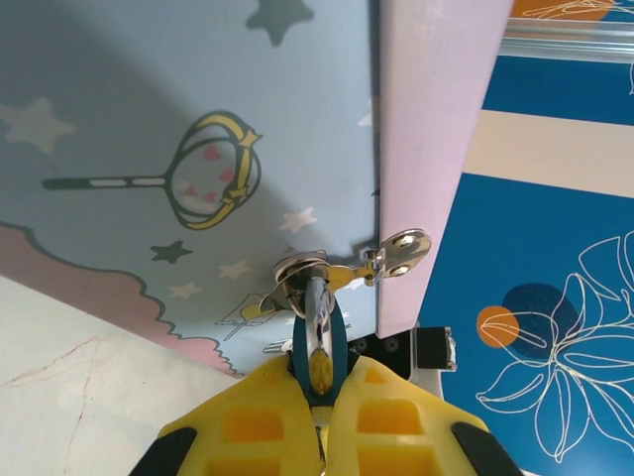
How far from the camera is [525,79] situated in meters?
0.633

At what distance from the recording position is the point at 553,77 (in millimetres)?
623

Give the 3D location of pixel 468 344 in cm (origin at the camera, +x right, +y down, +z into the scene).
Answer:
(22.9, 16.3, 59.1)

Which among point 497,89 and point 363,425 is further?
point 497,89

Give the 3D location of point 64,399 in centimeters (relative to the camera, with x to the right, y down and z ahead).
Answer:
(-10.5, 6.7, 16.0)

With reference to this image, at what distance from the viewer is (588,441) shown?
533 mm

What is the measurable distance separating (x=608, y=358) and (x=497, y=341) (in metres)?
0.146

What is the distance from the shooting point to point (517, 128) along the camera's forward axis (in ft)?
2.046

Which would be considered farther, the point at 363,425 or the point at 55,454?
the point at 55,454

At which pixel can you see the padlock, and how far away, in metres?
(319, 332), 0.075 metres

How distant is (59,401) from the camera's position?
0.517ft

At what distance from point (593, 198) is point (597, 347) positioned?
21.8cm

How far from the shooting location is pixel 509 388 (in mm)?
567

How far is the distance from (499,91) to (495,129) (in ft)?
0.218

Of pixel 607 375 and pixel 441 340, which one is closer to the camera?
pixel 441 340

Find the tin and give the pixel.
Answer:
(150, 119)

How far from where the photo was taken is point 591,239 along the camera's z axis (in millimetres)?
572

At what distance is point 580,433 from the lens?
537mm

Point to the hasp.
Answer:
(396, 253)
